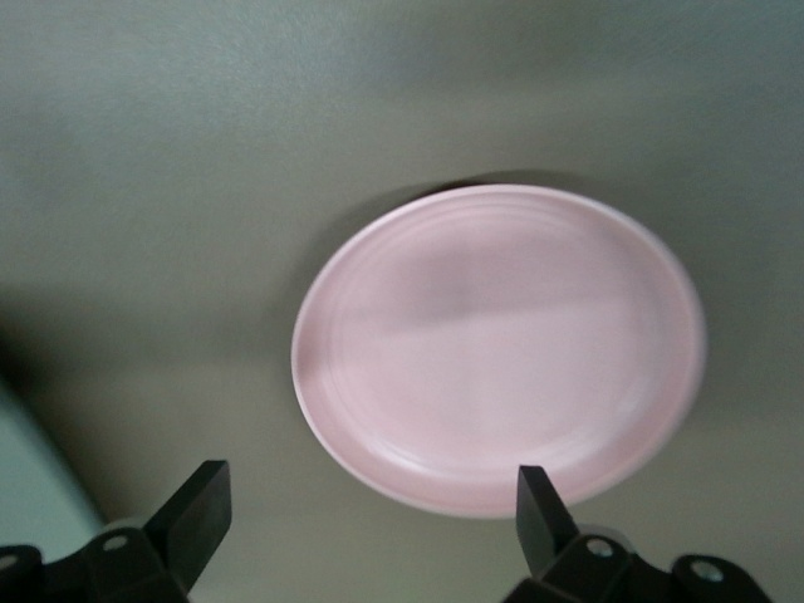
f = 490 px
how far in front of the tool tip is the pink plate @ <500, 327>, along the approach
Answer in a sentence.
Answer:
The pink plate @ <500, 327> lies ahead of the gripper tips, along the gripper axis, by 8.9 cm.
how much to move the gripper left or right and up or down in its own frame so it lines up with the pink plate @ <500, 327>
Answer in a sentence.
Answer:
To line the gripper up with the pink plate @ <500, 327> in its own frame, it should move 5.9 cm to the right and 4.4 cm up.
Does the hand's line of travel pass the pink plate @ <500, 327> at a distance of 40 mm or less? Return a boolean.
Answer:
False
